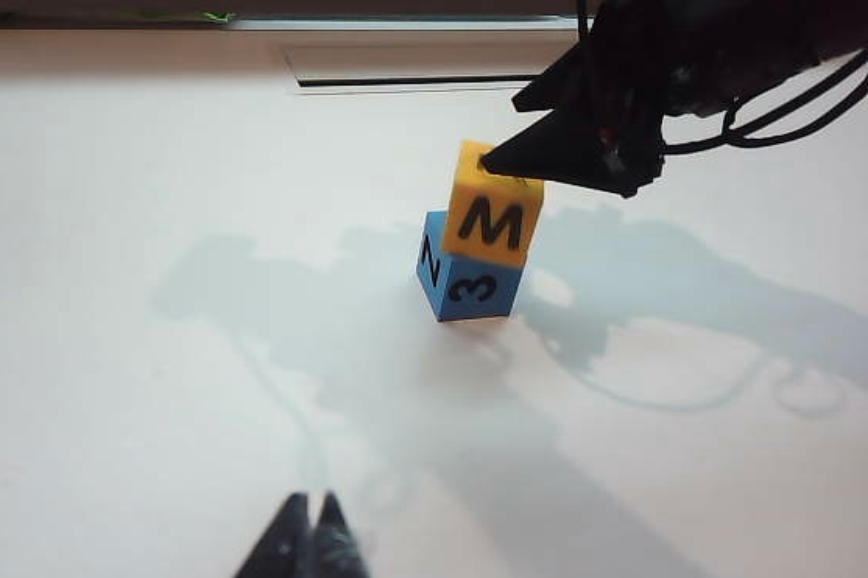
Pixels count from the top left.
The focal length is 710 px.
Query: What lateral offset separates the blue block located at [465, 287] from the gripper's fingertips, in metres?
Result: About 0.06 metres right.
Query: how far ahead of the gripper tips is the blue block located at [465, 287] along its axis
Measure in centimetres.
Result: The blue block located at [465, 287]: 30 centimetres.
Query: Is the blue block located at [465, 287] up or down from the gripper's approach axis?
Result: For pointing at the blue block located at [465, 287], the required vertical shift in the gripper's own frame is down.
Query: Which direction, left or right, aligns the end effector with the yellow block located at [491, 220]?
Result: Going by the photo, right.
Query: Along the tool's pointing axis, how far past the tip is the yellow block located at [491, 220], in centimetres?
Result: It's 29 centimetres.
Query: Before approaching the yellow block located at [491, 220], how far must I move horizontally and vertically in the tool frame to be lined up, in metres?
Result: The gripper should go 0.07 metres right and 0.11 metres down.
